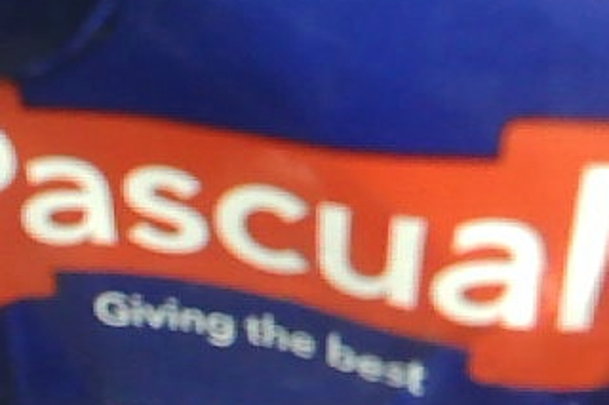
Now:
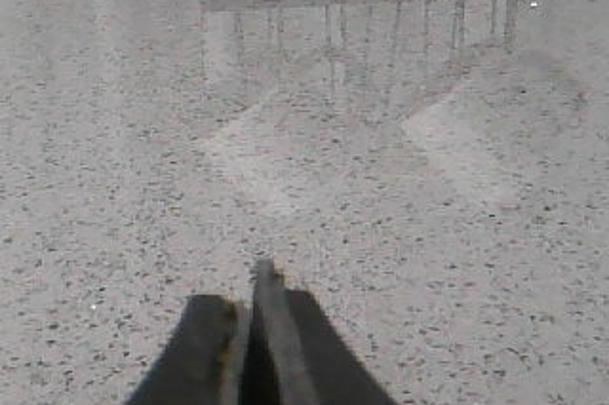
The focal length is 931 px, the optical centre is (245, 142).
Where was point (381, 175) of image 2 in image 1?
out of view
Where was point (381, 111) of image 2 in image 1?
out of view
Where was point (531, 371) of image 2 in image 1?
out of view
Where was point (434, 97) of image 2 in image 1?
out of view
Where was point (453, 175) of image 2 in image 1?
out of view
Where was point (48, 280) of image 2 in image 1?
out of view
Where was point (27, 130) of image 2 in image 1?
out of view
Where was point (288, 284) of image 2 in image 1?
out of view
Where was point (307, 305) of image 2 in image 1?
on the gripper
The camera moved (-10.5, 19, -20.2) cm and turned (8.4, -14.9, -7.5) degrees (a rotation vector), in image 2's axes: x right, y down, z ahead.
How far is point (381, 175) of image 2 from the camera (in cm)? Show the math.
Same point in image 1: out of view, so can't triangulate
Depth by eye ≈ 34.5 cm
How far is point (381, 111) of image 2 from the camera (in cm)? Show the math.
Same point in image 1: out of view, so can't triangulate
Depth by eye ≈ 40.1 cm
